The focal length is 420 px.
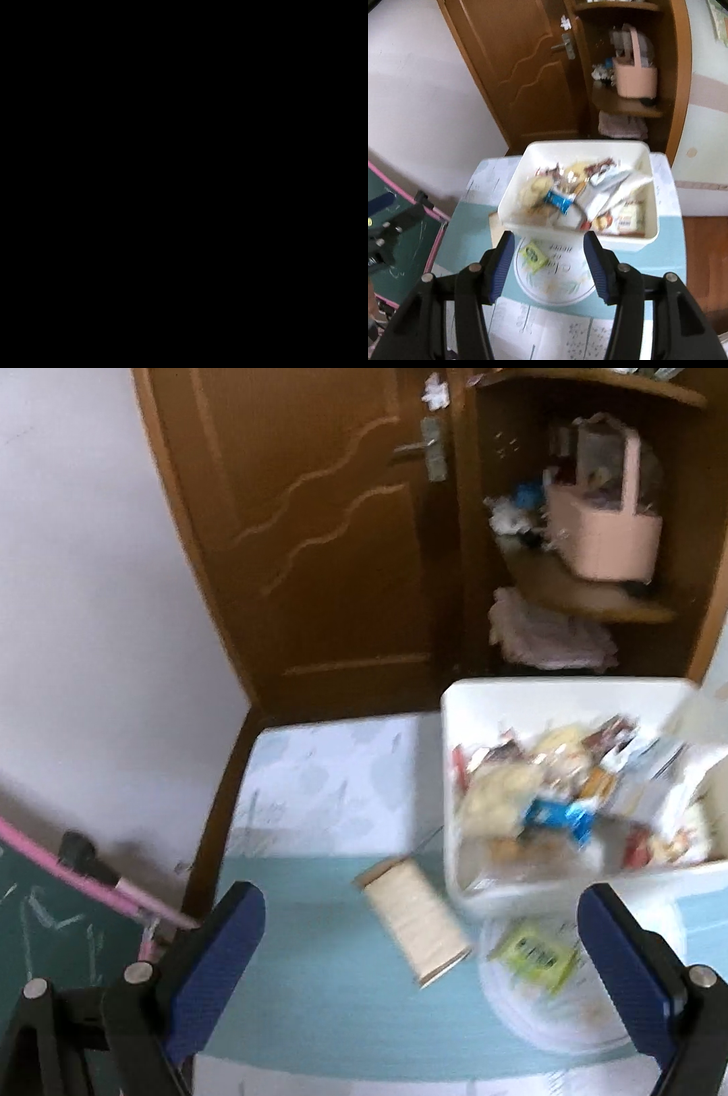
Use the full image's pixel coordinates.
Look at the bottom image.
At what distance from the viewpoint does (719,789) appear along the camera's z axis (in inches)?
12.19

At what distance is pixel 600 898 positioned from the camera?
0.281ft

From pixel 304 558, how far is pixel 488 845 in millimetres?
1123

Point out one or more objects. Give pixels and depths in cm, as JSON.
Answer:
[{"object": "beige wafer packet", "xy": [417, 922], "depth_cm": 34.2}, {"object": "pink basket", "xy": [605, 534], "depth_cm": 58.5}, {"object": "yellow-green packet", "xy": [534, 955], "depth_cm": 29.3}, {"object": "brown door", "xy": [312, 487], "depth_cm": 104.4}, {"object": "white bin", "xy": [595, 696], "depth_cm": 41.0}, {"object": "table", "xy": [319, 790], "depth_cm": 49.4}]

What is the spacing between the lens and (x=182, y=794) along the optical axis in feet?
3.904

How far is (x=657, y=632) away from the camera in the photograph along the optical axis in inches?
25.94

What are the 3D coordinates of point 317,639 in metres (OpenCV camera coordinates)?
(-0.164, -0.324, 1.426)

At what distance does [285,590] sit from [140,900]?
3.427ft

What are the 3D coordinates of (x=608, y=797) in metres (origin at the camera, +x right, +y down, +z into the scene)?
(0.224, 0.057, 0.331)

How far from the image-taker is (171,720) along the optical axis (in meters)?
1.159

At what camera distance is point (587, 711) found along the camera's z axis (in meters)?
0.425

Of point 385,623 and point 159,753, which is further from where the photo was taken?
point 385,623

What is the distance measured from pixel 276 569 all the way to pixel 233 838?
3.354 feet

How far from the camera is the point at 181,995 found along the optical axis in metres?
0.064

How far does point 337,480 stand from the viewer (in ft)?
3.362

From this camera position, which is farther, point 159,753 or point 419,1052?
point 159,753

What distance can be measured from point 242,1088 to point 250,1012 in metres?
0.080

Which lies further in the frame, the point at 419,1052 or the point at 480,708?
the point at 480,708
